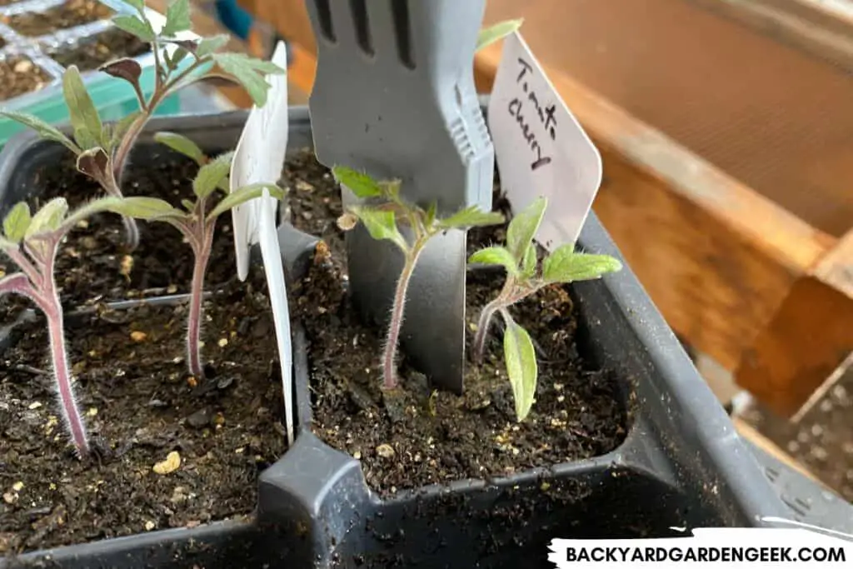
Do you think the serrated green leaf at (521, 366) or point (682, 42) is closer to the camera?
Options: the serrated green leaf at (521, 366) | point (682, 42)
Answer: the serrated green leaf at (521, 366)
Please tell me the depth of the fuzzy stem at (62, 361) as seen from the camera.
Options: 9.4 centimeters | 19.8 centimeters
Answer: 19.8 centimeters
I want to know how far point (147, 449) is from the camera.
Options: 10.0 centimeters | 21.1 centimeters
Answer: 21.1 centimeters
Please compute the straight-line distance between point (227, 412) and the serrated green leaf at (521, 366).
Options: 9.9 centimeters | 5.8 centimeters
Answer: 5.8 centimeters
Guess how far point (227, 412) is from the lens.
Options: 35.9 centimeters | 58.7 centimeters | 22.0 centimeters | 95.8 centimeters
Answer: 22.0 centimeters
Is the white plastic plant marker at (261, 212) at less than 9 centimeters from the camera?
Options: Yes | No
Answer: No
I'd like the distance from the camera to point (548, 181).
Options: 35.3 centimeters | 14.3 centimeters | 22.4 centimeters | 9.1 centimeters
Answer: 22.4 centimeters
